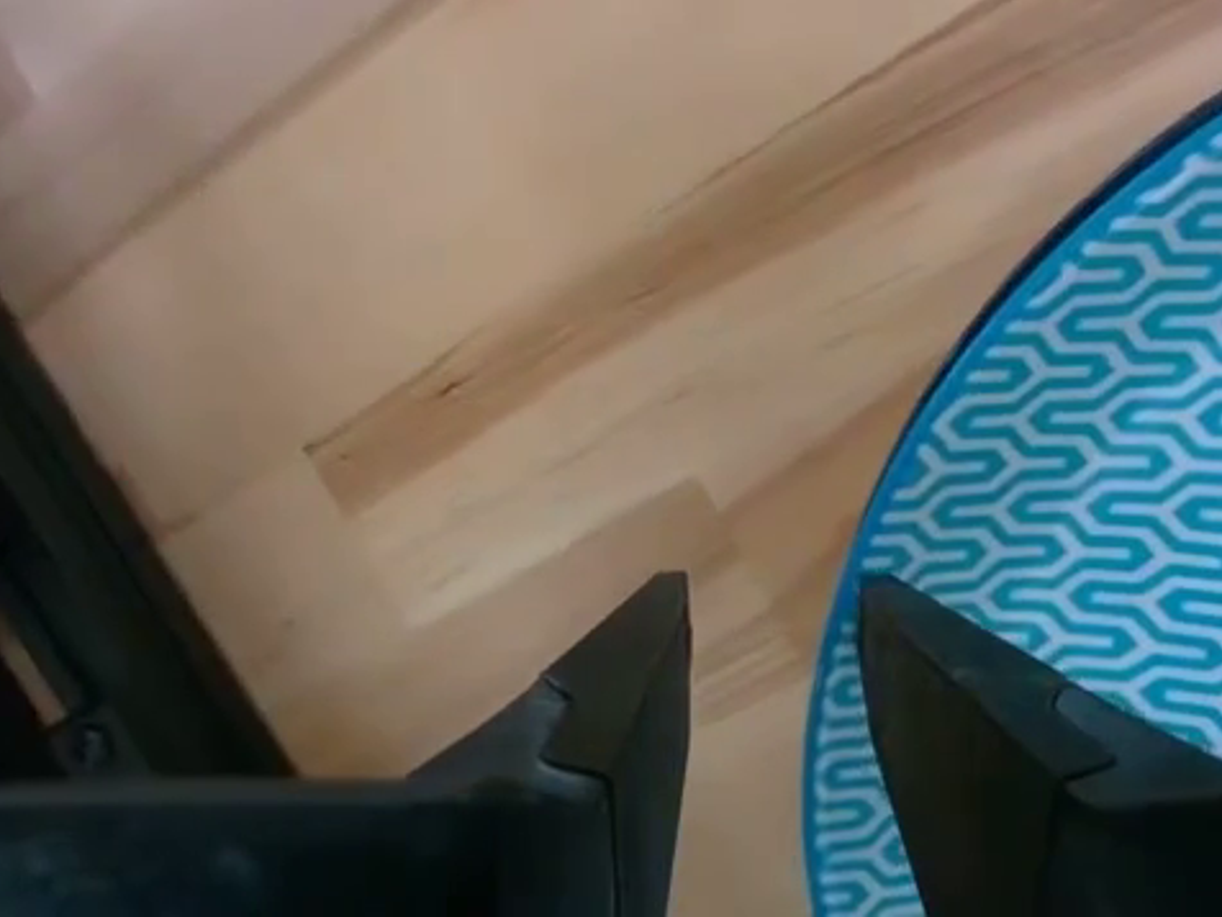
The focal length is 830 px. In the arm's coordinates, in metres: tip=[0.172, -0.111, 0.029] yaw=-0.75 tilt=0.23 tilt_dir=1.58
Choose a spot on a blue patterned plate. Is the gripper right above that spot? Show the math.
Blue patterned plate: at (1197, 489)
Spot straight below the gripper: (795, 524)
Offset right in the image ≈ 0.063 m
Offset up in the image ≈ 0.011 m
Image right, in the arm's axes = (cos(yaw), sin(yaw)) = (cos(-0.75), sin(-0.75)) = (0.732, -0.682)
Image up, in the arm's axes = (-sin(yaw), cos(yaw)) = (0.682, 0.732)
Move = offset right × image right + offset up × image up = 0.063 × (0.732, -0.682) + 0.011 × (0.682, 0.732) = (0.054, -0.035) m
Target = tip + move = (0.172, -0.111) + (0.054, -0.035) = (0.226, -0.146) m
Distance to move = √(0.054² + (-0.035)²) = 0.064 m
Lined up (within 0.02 m)? 0.064 ≥ 0.02, so no
